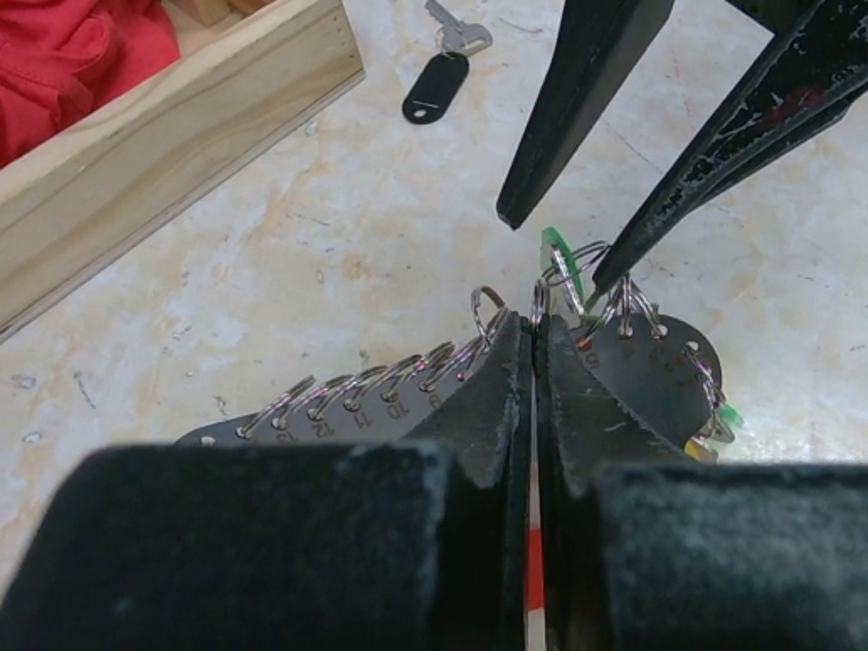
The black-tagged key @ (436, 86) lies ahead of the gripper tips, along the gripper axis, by 18.8cm.
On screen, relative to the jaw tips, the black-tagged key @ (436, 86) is higher.
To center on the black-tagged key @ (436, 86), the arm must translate left.
